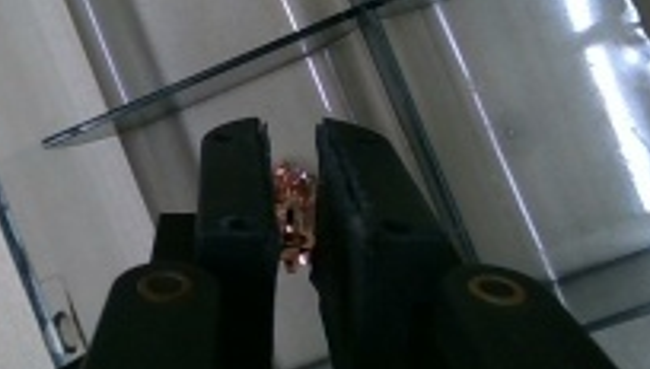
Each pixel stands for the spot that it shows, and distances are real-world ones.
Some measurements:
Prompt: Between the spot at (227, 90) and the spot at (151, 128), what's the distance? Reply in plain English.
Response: I get 0.018 metres.

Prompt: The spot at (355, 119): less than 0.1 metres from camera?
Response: No

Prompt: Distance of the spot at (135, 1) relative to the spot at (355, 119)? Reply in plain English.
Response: I get 0.051 metres.

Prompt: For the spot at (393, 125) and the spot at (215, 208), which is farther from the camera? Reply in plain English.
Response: the spot at (393, 125)

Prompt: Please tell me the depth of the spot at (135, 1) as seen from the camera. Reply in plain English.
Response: Its depth is about 0.136 metres.

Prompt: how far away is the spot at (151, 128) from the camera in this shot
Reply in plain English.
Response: Around 0.139 metres.

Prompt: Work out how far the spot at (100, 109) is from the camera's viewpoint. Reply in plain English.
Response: Estimated at 0.139 metres.

